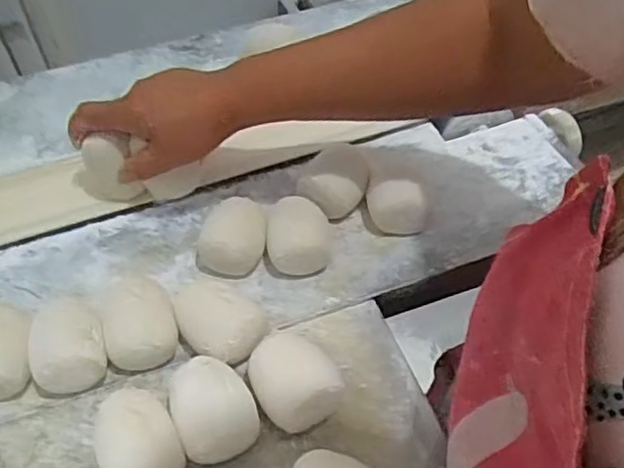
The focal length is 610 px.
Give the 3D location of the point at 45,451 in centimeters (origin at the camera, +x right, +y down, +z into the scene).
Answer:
(-17.8, 14.5, 40.3)

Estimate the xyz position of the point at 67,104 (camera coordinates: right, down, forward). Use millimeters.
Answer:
(-256, -135, 633)

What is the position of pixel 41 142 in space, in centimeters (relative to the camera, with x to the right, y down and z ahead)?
(-26.6, -9.0, 59.3)

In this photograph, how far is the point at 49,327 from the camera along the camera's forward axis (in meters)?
0.413

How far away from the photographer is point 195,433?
37.7cm

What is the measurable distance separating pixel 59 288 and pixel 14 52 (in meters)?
0.943

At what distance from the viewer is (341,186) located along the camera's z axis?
0.506 meters

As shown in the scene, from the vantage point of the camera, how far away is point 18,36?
1.210 meters

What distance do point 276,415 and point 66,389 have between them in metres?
0.148

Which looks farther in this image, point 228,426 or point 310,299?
point 310,299

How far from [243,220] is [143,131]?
106 mm

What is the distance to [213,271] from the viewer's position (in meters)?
0.493

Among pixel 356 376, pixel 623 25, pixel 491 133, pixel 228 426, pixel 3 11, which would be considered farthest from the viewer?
pixel 3 11

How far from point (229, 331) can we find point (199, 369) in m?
0.034

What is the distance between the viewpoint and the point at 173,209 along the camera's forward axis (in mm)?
532

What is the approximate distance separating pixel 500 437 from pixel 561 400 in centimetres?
7.8

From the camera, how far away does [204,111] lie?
0.459 m

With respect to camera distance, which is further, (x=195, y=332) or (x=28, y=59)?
(x=28, y=59)

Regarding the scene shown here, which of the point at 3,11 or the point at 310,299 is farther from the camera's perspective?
the point at 3,11

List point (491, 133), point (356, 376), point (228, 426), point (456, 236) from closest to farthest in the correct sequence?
point (228, 426) < point (356, 376) < point (456, 236) < point (491, 133)

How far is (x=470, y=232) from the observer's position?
0.515m

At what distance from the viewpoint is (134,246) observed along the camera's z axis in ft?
1.678

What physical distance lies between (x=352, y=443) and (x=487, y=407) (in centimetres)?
10.8
